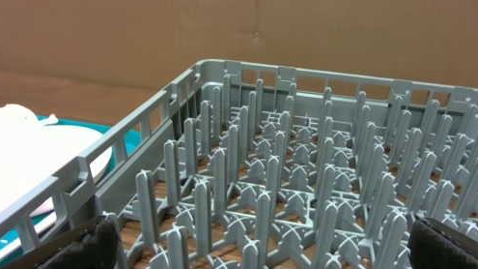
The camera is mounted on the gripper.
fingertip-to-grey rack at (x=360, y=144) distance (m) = 0.396
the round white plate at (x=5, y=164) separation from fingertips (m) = 0.429
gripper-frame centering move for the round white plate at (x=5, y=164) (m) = left: 0.319 and down: 0.139
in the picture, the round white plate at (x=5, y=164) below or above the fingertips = above
